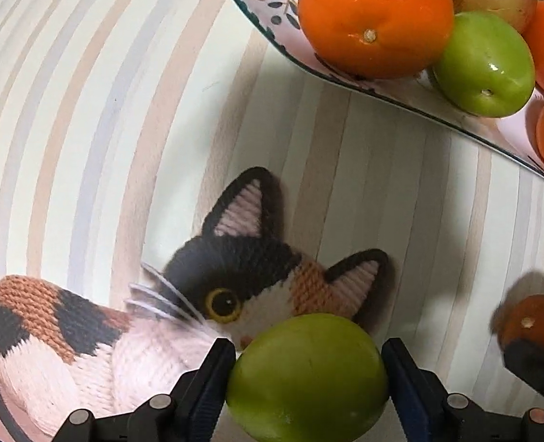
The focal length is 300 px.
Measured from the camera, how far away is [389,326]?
0.436 ft

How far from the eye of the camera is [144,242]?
0.426ft

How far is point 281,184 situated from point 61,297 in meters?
0.13

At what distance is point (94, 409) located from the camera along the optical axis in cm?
12.3

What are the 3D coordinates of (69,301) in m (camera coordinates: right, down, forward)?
(-0.109, 0.037, 0.126)

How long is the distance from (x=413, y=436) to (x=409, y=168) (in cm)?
12.1

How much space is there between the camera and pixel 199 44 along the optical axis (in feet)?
0.45

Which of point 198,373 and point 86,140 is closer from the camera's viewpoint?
point 198,373

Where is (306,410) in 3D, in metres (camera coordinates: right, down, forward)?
(0.009, 0.057, 0.075)

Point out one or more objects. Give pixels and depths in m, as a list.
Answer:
- green fruit [307, 383]: 0.078 m
- knitted cat [121, 342]: 0.127 m

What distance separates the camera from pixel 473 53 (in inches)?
3.53

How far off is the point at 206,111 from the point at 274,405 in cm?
12.7

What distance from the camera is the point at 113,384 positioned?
0.12m

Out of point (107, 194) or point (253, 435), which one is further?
point (107, 194)

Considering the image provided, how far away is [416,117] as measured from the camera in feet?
0.46

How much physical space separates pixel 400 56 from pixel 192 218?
0.11m

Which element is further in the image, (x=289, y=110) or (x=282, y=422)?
(x=289, y=110)

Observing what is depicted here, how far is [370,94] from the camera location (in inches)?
4.28
